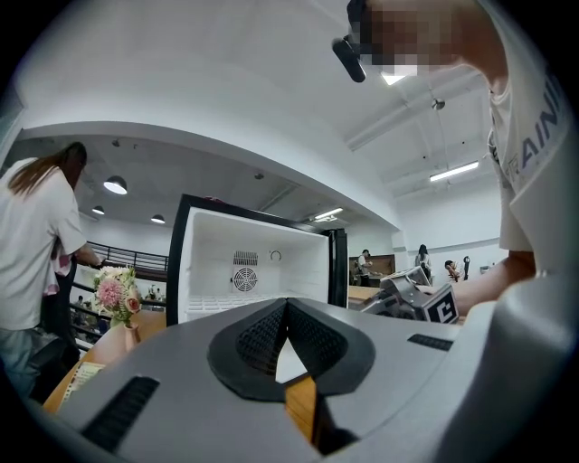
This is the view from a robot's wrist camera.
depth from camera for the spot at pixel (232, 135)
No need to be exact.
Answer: about 4 ft
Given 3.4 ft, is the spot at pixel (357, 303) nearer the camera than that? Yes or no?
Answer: no
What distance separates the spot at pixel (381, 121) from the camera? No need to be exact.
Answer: about 6 ft
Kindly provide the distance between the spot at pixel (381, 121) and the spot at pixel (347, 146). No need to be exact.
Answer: about 3 ft
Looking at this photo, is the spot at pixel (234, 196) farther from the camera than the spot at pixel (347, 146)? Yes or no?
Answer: yes
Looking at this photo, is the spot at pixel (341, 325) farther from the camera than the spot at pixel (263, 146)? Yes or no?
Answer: no
